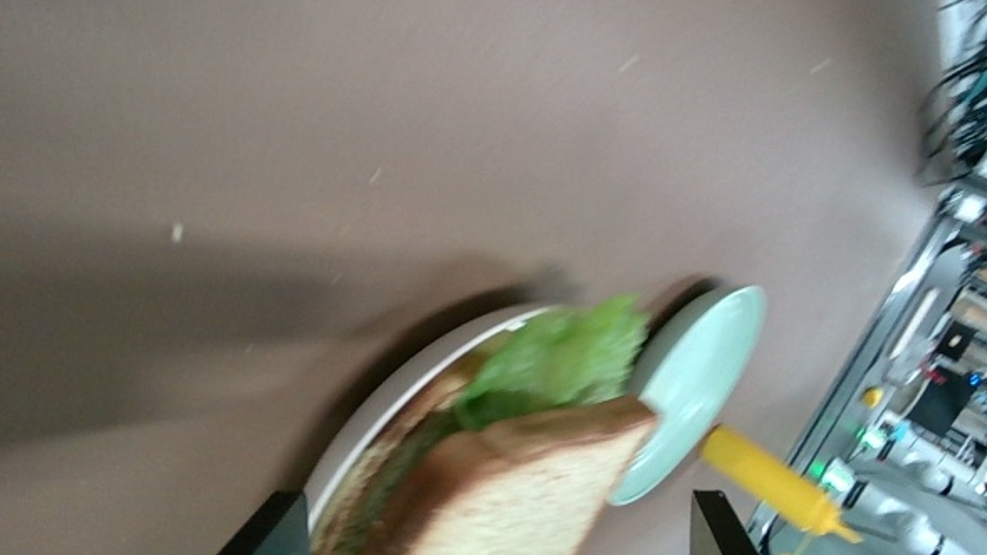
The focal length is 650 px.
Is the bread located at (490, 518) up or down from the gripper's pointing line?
down
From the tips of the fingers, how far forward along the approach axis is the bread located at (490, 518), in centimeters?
about 6.5 cm
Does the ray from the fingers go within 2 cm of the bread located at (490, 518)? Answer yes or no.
no
